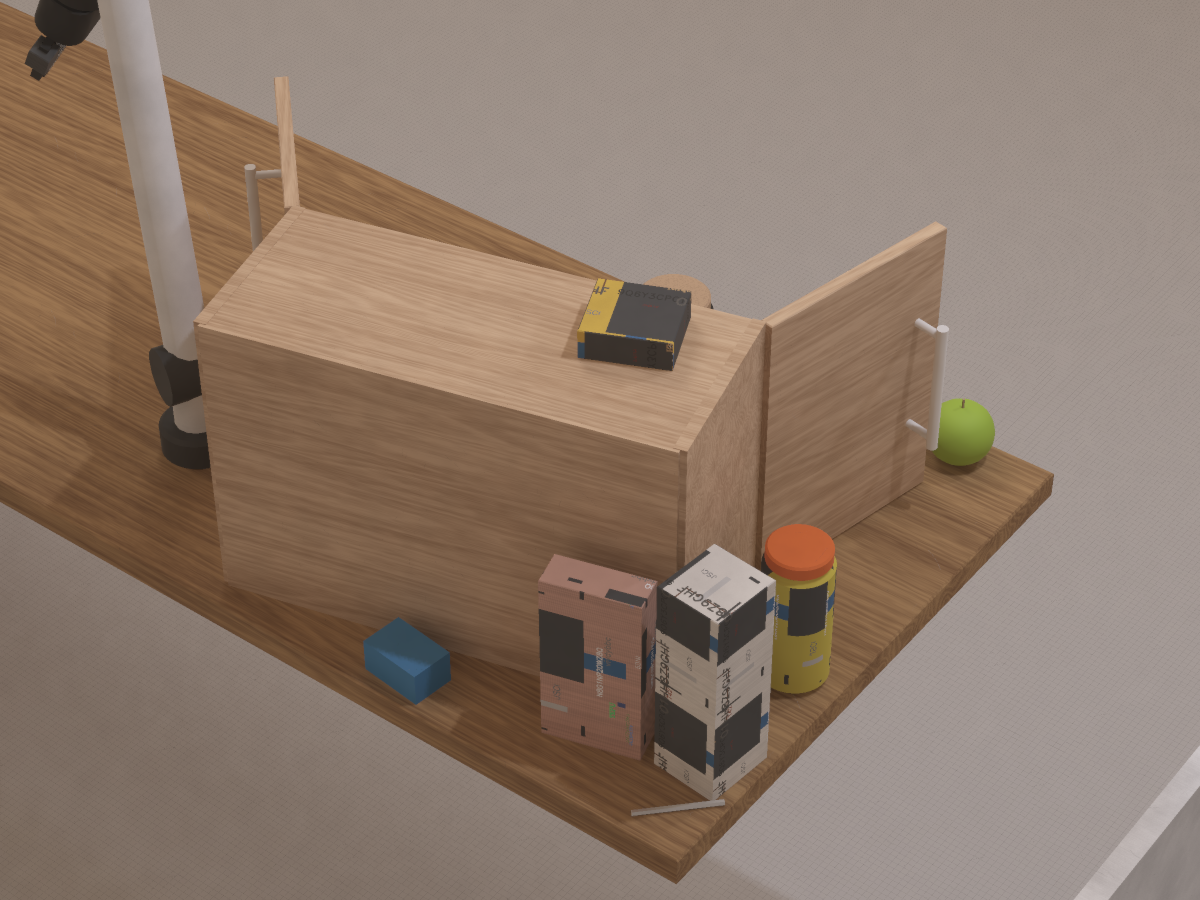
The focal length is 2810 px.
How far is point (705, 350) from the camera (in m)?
2.35
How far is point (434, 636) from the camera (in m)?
2.50
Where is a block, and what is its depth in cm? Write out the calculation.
Pixel: (407, 660)
Opposite edges: (371, 635), (442, 685)
Span in the image = sqrt((442 - 371)^2 + (685 - 635)^2) = 87 px
Actual span ≈ 7.6 cm
Depth = focal length * actual span / span in the image = 2810 * 7.6 / 87 = 245.5 cm
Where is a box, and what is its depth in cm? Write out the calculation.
Pixel: (634, 324)
Opposite edges: (583, 317), (685, 331)
Span in the image = sqrt((685 - 583)^2 + (331 - 317)^2) = 103 px
Actual span ≈ 8.6 cm
Depth = focal length * actual span / span in the image = 2810 * 8.6 / 103 = 234.6 cm
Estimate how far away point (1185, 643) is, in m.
3.70
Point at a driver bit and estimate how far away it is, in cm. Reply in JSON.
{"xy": [677, 807], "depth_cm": 234.9}
